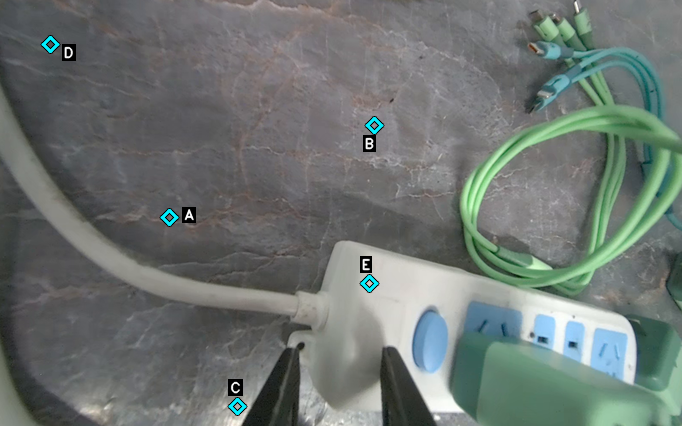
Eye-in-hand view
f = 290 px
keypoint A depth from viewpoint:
10.0 centimeters.
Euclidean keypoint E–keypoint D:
12.4 centimeters.
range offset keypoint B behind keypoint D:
4.6 centimeters.
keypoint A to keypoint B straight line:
9.2 centimeters.
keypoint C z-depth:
11.0 centimeters.
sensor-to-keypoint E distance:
10.0 centimeters.
